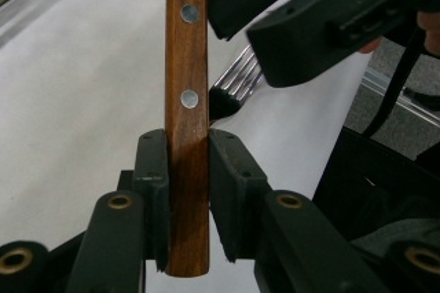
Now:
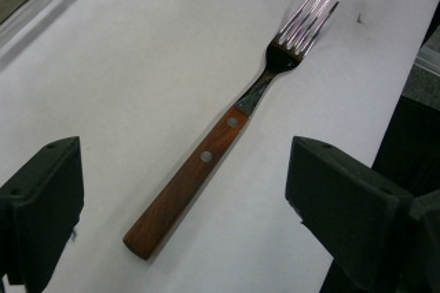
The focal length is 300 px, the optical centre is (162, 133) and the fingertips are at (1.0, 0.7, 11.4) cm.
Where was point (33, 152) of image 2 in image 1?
out of view
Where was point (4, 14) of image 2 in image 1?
out of view
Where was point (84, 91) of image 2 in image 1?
[14, 134]
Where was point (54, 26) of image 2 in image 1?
out of view
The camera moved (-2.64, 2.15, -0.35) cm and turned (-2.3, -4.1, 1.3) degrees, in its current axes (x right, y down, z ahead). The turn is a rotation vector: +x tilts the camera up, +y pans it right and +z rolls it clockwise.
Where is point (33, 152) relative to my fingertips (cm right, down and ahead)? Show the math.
Match in image 1: out of view, so can't triangulate
Depth by eye ~ 17.0 cm
Right of the camera = (x - centre x) * depth / focal length = (33 - 162) * 17.0 / 300 = -7.3 cm
Down from the camera = (y - centre y) * depth / focal length = (152 - 133) * 17.0 / 300 = 1.1 cm
From the fingertips = (right, down, depth) - fingertips = (-7.3, 1.1, 17.0) - (1.0, 0.7, 11.4) = (-8.3, 0.4, 5.6) cm
Would closing now pinch that exact spot? no
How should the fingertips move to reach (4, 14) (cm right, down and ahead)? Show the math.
Match in image 1: out of view, so can't triangulate
Depth by eye ~ 19.5 cm
Right of the camera ~ -10.4 cm
Down from the camera ~ -7.9 cm
From the fingertips = (right, down, depth) - fingertips = (-10.4, -7.9, 19.5) - (1.0, 0.7, 11.4) = (-11.4, -8.6, 8.1) cm
Would closing now pinch that exact spot? no
